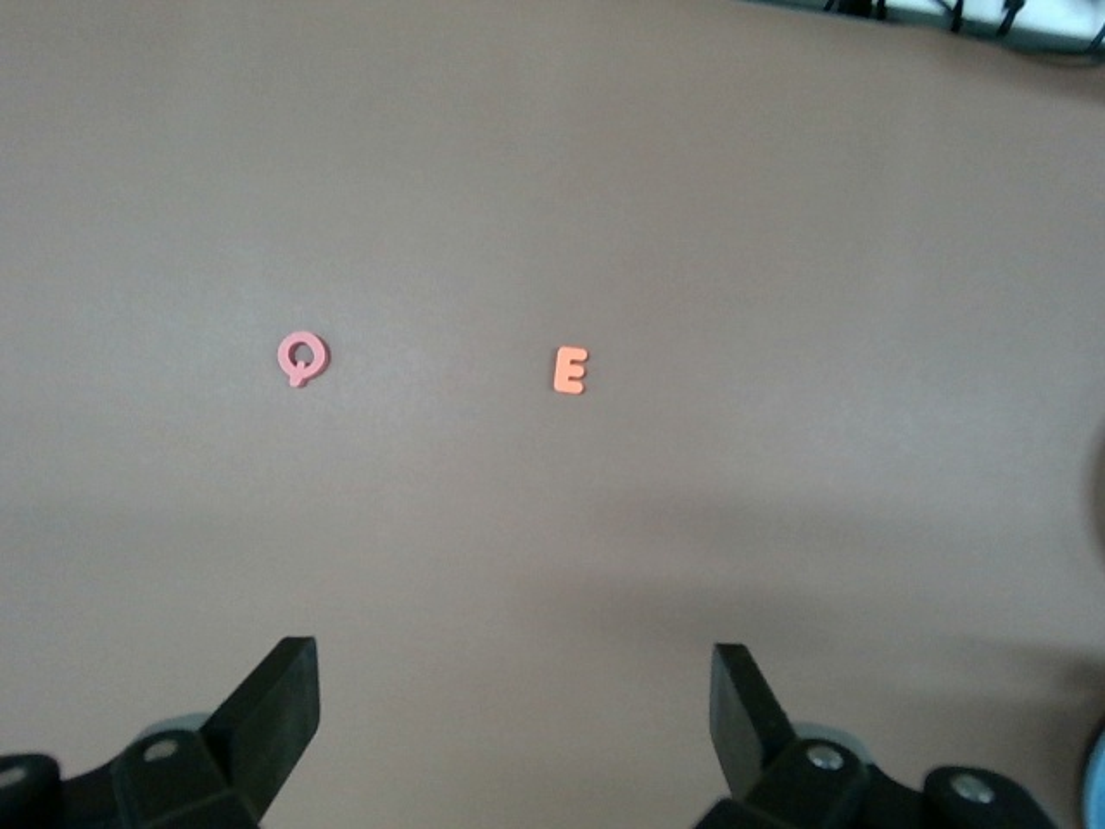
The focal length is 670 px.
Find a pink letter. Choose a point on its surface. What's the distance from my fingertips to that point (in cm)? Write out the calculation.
Where the fingertips would meet: pixel (515, 675), depth ≈ 16.4 cm
Pink letter: pixel (303, 358), depth ≈ 47.3 cm
Ahead = object depth - fingertip depth = 47.3 - 16.4 = 30.9 cm
Right of the fingertips ≈ -17.0 cm
Down from the fingertips ≈ -10.7 cm
Distance = √(ahead² + right² + down²) = √(30.9² + (-17.0)² + (-10.7)²) = 36.9 cm
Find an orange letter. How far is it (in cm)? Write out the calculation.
Location: (572, 370)
Opposite edges: (567, 394), (572, 346)
Apparent size = √((572 - 567)² + (394 - 346)²) = 48 px
True size ≈ 3.4 cm
Distance from the camera = focal length × true size / apparent size = 670 × 3.4 / 48 = 47.5 cm
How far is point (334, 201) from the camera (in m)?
0.476
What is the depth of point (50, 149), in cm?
46.8
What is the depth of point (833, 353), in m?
0.490
